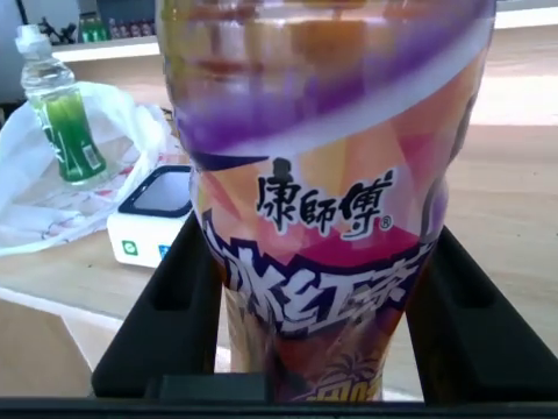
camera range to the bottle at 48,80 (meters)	0.507
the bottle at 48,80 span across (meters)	0.063
